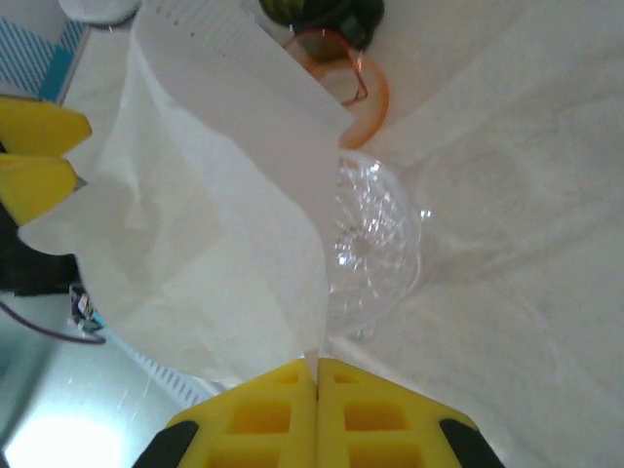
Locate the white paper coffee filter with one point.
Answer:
[214, 224]

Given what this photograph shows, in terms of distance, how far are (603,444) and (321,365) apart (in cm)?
33.7

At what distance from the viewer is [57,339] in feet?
1.826

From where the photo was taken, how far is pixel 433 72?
36.4 centimetres

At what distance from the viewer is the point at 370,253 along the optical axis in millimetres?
379

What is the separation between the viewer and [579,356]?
30.5 centimetres

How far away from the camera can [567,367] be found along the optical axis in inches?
12.10

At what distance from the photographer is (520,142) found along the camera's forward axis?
0.331 metres

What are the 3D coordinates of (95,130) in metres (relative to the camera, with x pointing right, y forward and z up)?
(-0.308, 0.552, 0.153)

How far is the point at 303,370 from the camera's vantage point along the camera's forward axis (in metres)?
0.083

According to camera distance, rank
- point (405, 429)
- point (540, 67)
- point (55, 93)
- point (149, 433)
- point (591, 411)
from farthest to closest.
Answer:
point (55, 93)
point (149, 433)
point (540, 67)
point (591, 411)
point (405, 429)

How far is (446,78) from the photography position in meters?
0.359

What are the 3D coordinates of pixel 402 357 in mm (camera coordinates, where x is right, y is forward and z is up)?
(89, 360, -115)

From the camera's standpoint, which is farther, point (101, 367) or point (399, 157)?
point (101, 367)

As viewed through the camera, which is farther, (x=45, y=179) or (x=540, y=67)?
(x=540, y=67)

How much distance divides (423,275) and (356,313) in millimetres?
76

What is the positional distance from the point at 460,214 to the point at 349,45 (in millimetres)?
181

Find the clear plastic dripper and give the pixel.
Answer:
(372, 243)

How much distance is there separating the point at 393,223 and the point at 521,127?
13.8 centimetres
